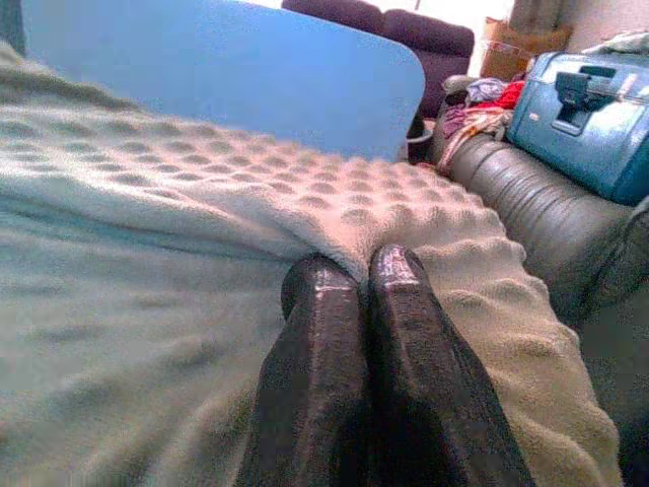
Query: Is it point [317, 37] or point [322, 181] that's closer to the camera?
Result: point [322, 181]
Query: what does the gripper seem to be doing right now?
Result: It seems to be pinching or handling the textured blanket.
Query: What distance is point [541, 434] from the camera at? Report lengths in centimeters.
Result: 8.4 centimeters
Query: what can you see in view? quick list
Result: Bumpy blanket, light blue panel, blue case, sofa, pile of clothes, cardboard box
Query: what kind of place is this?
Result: Indoors, looks like a living room
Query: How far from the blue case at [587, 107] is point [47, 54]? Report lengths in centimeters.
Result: 95.1 centimeters
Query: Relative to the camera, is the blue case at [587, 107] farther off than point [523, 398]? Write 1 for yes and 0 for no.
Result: 1
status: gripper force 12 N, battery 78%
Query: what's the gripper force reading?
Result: The gripper force is 12 N.
